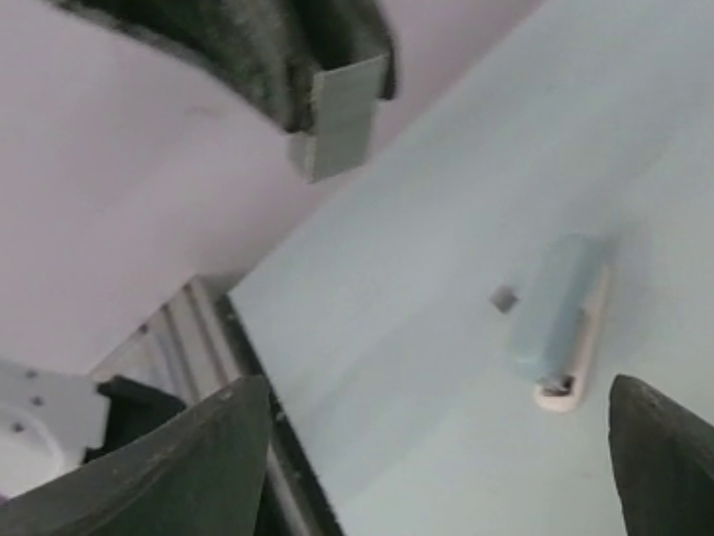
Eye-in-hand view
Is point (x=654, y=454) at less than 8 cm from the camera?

nope

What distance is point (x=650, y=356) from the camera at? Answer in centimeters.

43

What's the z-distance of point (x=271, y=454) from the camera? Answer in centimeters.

57

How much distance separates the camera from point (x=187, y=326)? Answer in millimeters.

742

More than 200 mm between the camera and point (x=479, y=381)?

yep

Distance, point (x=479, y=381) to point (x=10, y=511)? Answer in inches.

17

